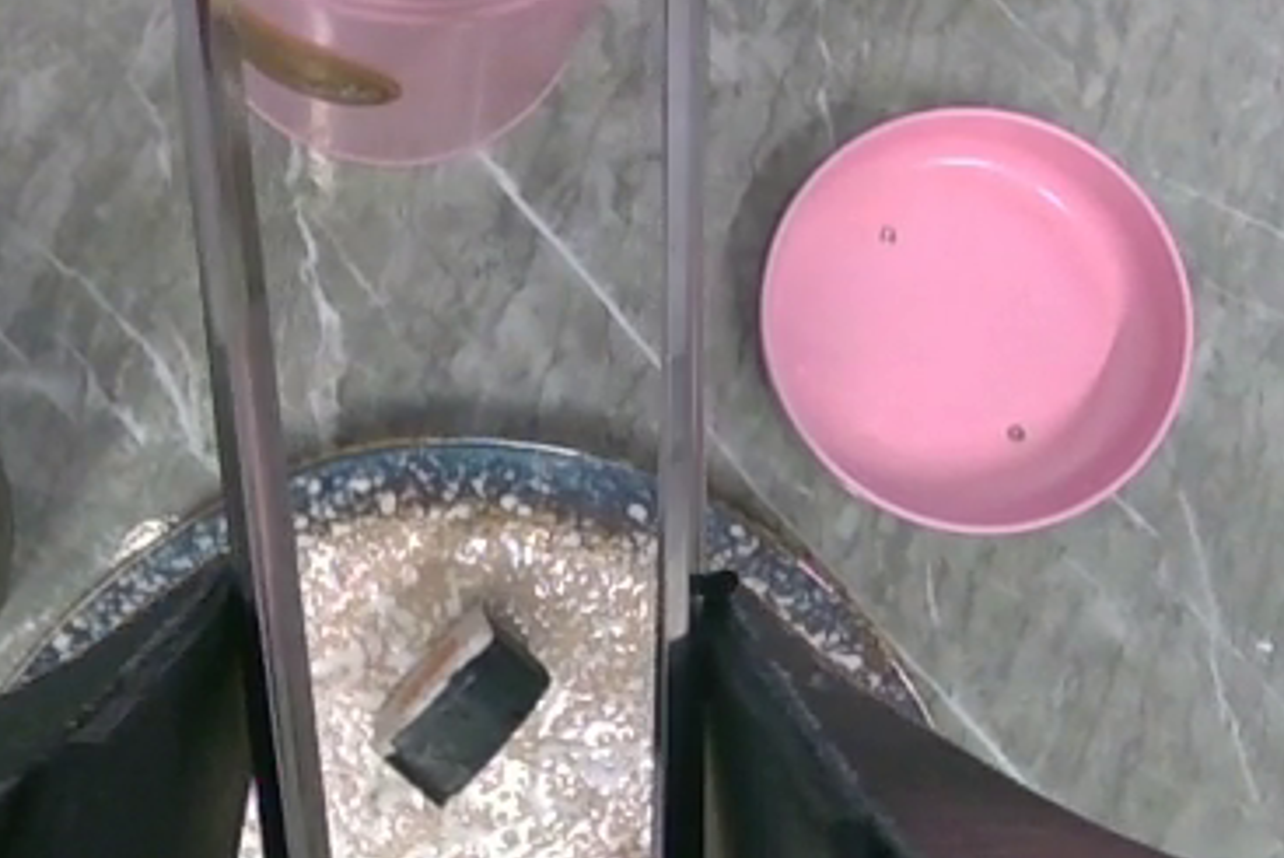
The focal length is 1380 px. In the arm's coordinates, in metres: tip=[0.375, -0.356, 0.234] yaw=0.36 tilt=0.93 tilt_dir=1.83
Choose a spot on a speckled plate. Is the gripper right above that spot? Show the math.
Speckled plate: at (383, 481)
Where the gripper would land: (403, 532)
Gap right in the image ≈ -0.006 m
Gap up in the image ≈ 0.013 m
Image right, in the arm's axes = (cos(yaw), sin(yaw)) = (cos(0.36), sin(0.36)) = (0.936, 0.352)
Image up, in the arm's axes = (-sin(yaw), cos(yaw)) = (-0.352, 0.936)
Move = gap right × image right + gap up × image up = -0.006 × (0.936, 0.352) + 0.013 × (-0.352, 0.936) = (-0.010, 0.010) m
Goal = tip + move = (0.375, -0.356) + (-0.010, 0.010) = (0.365, -0.346) m
Length of the move = √((-0.010)² + 0.010²) = 0.014 m
Lined up (within 0.02 m)? 0.014 < 0.02, so yes
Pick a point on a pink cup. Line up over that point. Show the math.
Pink cup: at (383, 61)
Where the gripper would land: (403, 532)
Gap right in the image ≈ -0.009 m
Gap up in the image ≈ 0.091 m
Image right, in the arm's axes = (cos(yaw), sin(yaw)) = (cos(0.36), sin(0.36)) = (0.936, 0.352)
Image up, in the arm's axes = (-sin(yaw), cos(yaw)) = (-0.352, 0.936)
Move = gap right × image right + gap up × image up = -0.009 × (0.936, 0.352) + 0.091 × (-0.352, 0.936) = (-0.040, 0.082) m
Goal = tip + move = (0.375, -0.356) + (-0.040, 0.082) = (0.335, -0.274) m
Length of the move = √((-0.040)² + 0.082²) = 0.091 m
Lined up before moving (within 0.02 m)? 0.091 ≥ 0.02, so no
